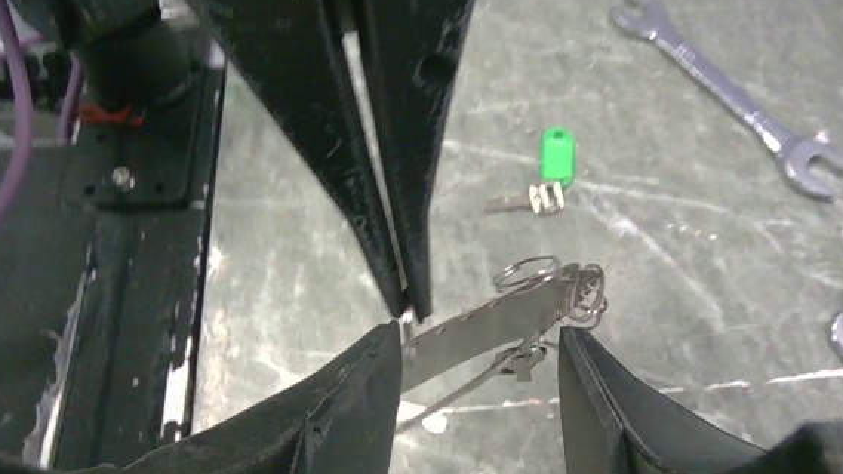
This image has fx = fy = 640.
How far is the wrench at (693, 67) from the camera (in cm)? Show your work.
Real size ~ 19.7 cm
Edges: (619, 5), (810, 165)
Size in the image = sqrt((810 - 619)**2 + (165 - 5)**2) = 249 px
Depth = focal length * real size / size in the image = 640 * 19.7 / 249 = 50.6 cm
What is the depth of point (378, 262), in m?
0.161
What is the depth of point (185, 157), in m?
0.403
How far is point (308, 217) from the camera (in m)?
0.405
